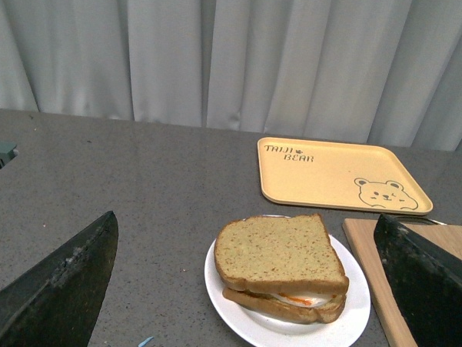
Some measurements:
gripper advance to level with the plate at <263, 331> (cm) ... 11.5
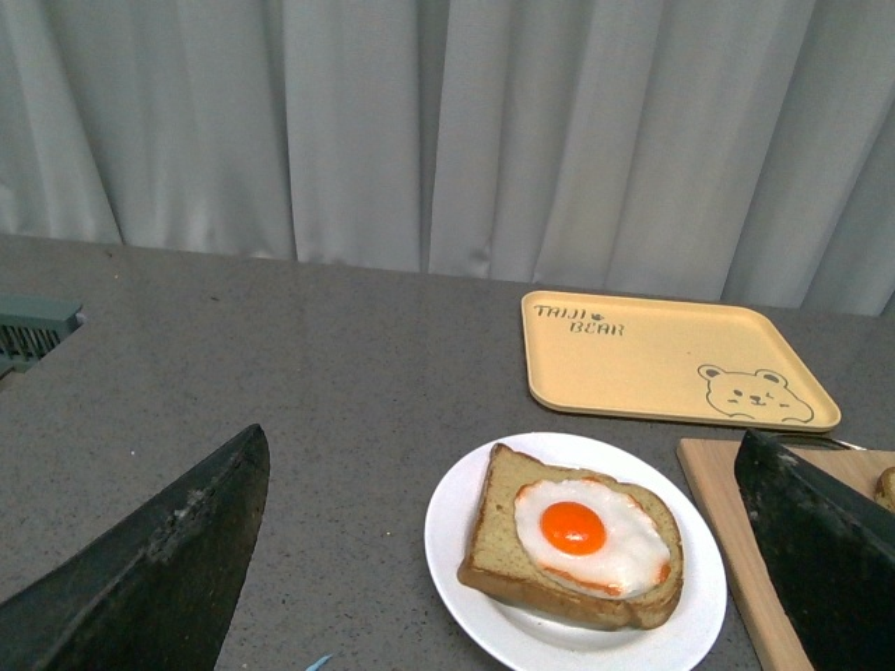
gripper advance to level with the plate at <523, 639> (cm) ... 11.7
